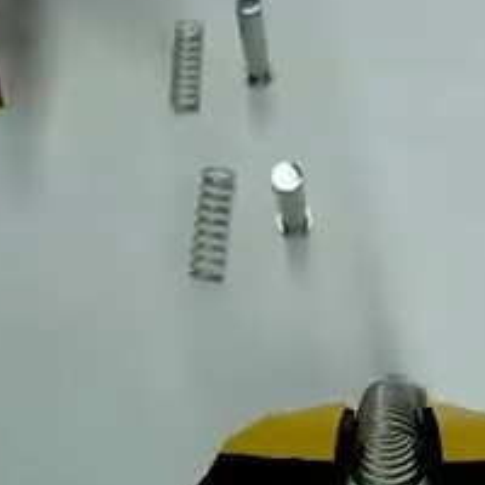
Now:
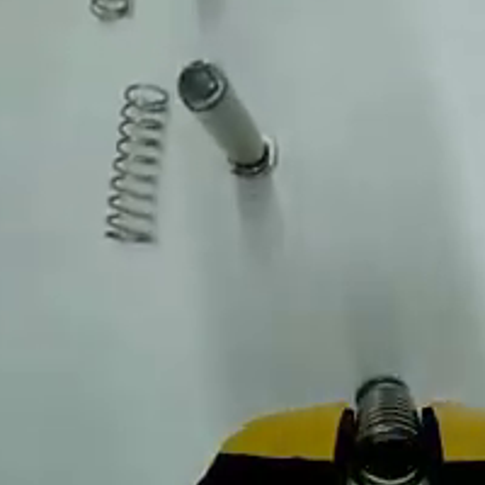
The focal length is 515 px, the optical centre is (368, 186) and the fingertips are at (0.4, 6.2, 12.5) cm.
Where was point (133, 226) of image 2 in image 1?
[209, 269]
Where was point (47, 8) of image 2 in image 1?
[126, 96]
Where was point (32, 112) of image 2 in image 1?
[120, 180]
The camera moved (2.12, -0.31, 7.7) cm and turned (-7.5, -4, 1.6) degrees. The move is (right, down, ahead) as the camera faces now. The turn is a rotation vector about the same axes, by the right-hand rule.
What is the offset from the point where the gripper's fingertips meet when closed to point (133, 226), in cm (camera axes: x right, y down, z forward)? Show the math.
In image 1: (209, 269)
Lens distortion: too large to triangulate
Depth by eye ≈ 15.8 cm
Right of the camera ≈ -7.8 cm
Down from the camera ≈ 1.3 cm
Offset = (right, down, depth) - fingertips = (-7.8, 1.3, 15.8) - (0.4, 6.2, 12.5) = (-8.2, -4.9, 3.3) cm
Between the fingers? no
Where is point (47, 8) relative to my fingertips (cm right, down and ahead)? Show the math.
In image 1: (126, 96)
Lens distortion: too large to triangulate
Depth by eye ≈ 18.0 cm
Right of the camera ≈ -13.8 cm
Down from the camera ≈ -7.6 cm
Offset = (right, down, depth) - fingertips = (-13.8, -7.6, 18.0) - (0.4, 6.2, 12.5) = (-14.2, -13.8, 5.5) cm
Between the fingers? no
